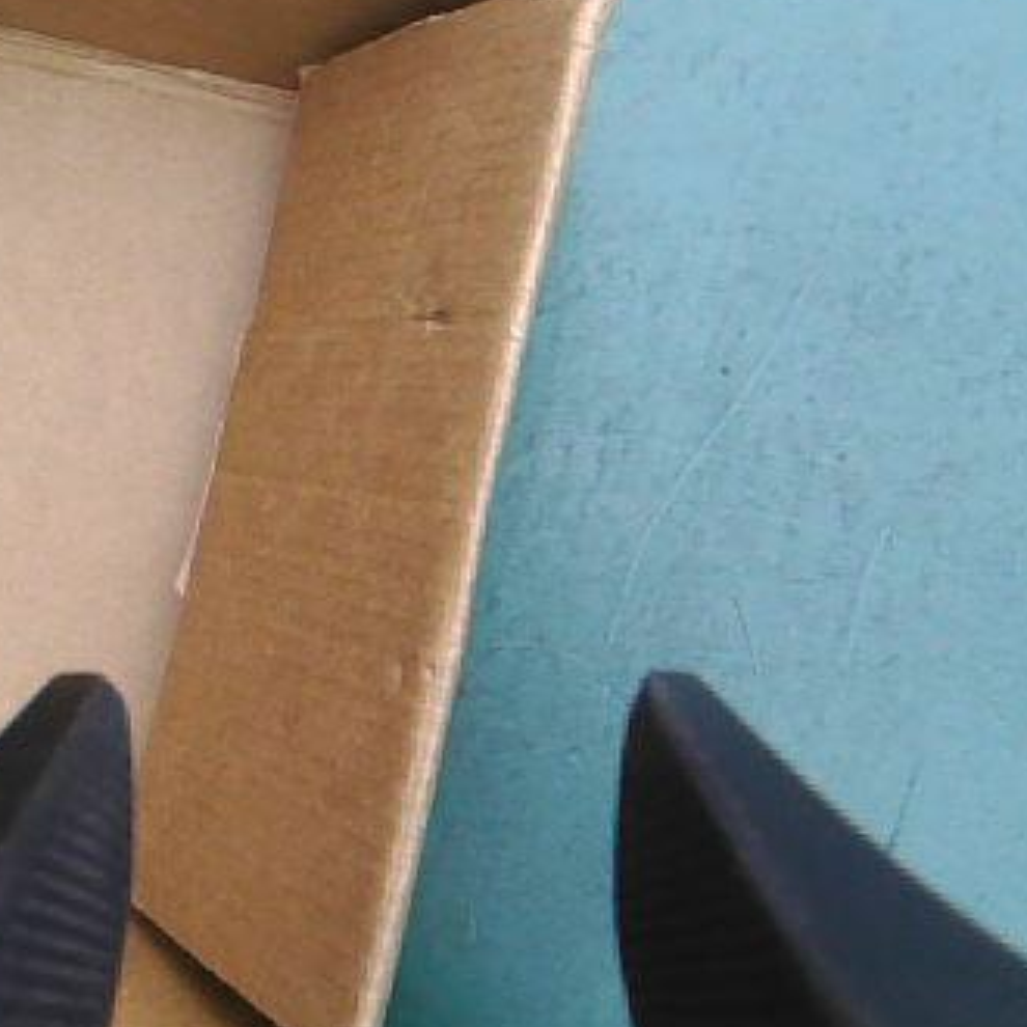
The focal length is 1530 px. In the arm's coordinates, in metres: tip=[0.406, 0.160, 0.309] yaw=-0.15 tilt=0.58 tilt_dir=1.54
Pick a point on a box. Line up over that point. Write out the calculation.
Box: at (23, 287)
Where the gripper would land: (406, 753)
Error right in the picture ~ -0.089 m
Error up in the picture ~ 0.096 m
Picture right, in the arm's axes = (cos(yaw), sin(yaw)) = (cos(-0.15), sin(-0.15)) = (0.989, -0.149)
Picture up, in the arm's axes = (-sin(yaw), cos(yaw)) = (0.149, 0.989)
Move = error right * picture right + error up * picture up = -0.089 * (0.989, -0.149) + 0.096 * (0.149, 0.989) = (-0.074, 0.108) m
New position = tip + move = (0.406, 0.160) + (-0.074, 0.108) = (0.332, 0.268) m
Length of the move = sqrt((-0.074)**2 + 0.108**2) = 0.131 m
Lined up before the move (within 0.02 m)? 0.131 >= 0.02, so no
